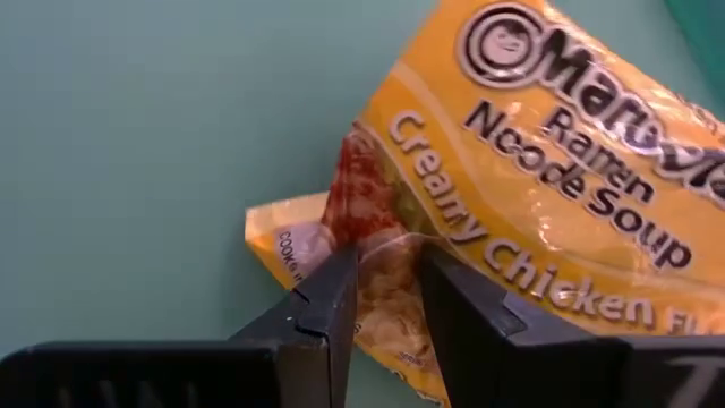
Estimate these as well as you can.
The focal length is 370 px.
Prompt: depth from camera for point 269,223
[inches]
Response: Roughly 4.3 in

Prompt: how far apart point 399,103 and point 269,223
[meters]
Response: Roughly 0.050 m

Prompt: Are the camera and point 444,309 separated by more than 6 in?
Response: No

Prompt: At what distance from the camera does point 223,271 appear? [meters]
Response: Roughly 0.111 m

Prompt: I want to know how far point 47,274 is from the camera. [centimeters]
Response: Roughly 10.0 cm

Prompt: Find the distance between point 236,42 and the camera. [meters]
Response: Roughly 0.126 m

